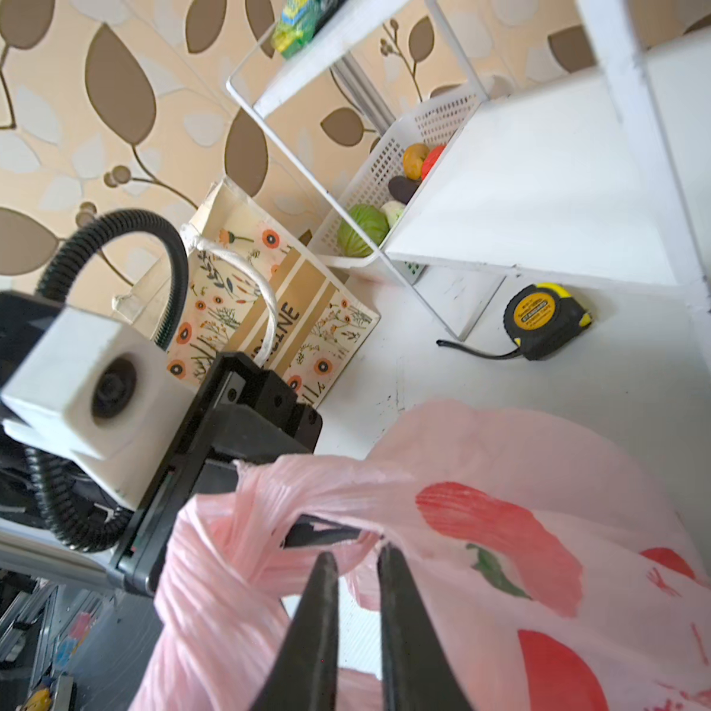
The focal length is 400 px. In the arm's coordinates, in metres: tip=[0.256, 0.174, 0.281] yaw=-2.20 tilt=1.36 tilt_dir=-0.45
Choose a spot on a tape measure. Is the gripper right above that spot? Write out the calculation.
Tape measure: at (547, 319)
Going straight down, the gripper lands at: (642, 709)
Error right in the image ≈ 0.055 m, ignoring height (the point only appears left of the landing spot because of the viewpoint)
Error up in the image ≈ 0.270 m
Image right, in the arm's axes = (cos(yaw), sin(yaw)) = (cos(-2.20), sin(-2.20)) = (-0.589, -0.808)
Image up, in the arm's axes = (-sin(yaw), cos(yaw)) = (0.808, -0.589)
Move = error right * image right + error up * image up = 0.055 * (-0.589, -0.808) + 0.270 * (0.808, -0.589) = (0.186, -0.203) m
New position = tip + move = (0.256, 0.174) + (0.186, -0.203) = (0.442, -0.029) m
Distance to move = sqrt(0.186^2 + (-0.203)^2) = 0.275 m
Lined up (within 0.02 m)? 0.275 >= 0.02, so no
